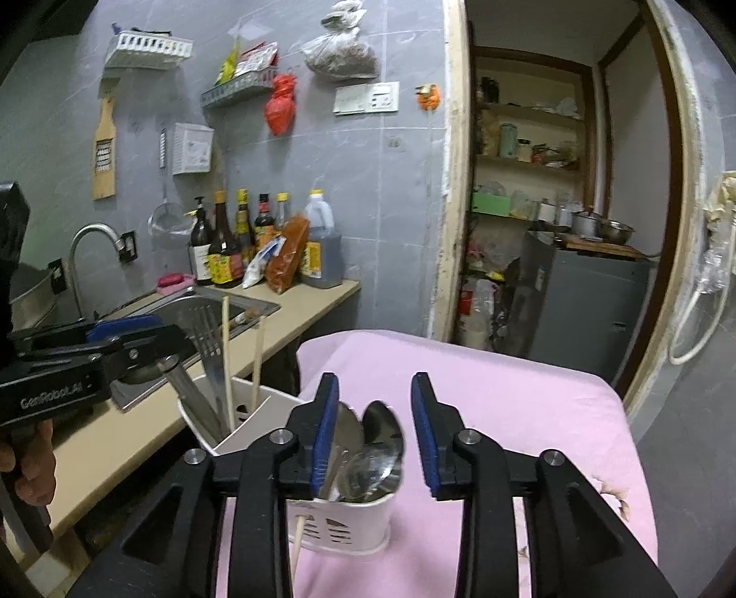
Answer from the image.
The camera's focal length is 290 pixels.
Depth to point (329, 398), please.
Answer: ~103 mm
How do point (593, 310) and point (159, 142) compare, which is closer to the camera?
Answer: point (159, 142)
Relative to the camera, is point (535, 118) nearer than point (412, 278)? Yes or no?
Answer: no
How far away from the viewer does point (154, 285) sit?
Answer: ~710 mm
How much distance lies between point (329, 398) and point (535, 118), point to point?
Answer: ~2173 mm
